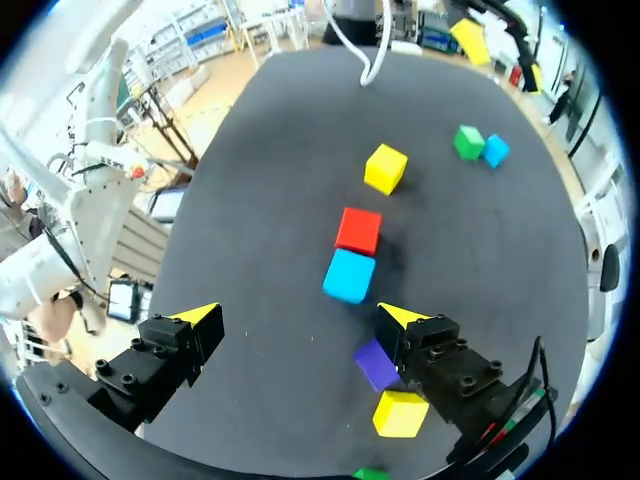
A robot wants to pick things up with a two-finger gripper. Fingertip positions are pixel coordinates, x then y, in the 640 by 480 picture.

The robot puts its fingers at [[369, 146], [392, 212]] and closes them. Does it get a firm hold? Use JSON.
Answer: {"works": true}

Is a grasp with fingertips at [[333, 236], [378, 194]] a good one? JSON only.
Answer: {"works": false, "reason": "misses"}

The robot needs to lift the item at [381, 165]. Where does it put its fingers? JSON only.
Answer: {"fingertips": [[362, 163], [407, 187]]}

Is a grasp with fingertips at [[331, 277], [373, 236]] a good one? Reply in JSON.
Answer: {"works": false, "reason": "too_narrow"}

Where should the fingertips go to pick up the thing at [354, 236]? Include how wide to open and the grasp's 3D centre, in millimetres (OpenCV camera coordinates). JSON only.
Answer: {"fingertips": [[321, 253], [384, 268]], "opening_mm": 53, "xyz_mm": [38, 23, 167]}

